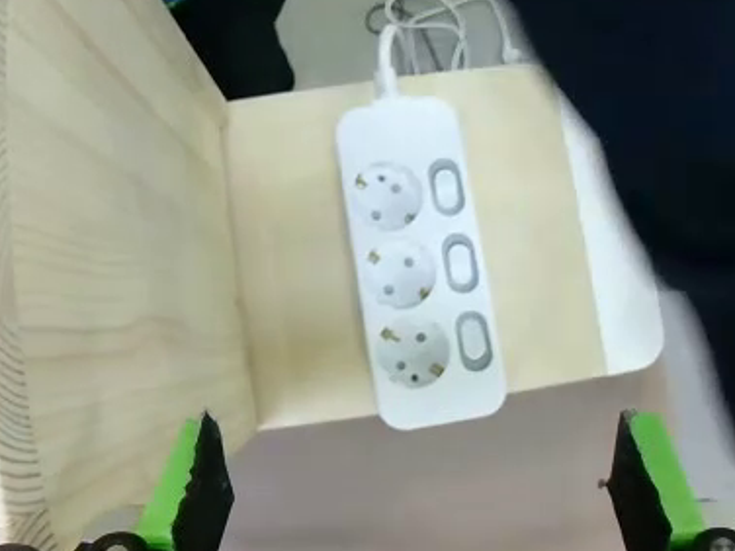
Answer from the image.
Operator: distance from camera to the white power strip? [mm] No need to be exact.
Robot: 373 millimeters
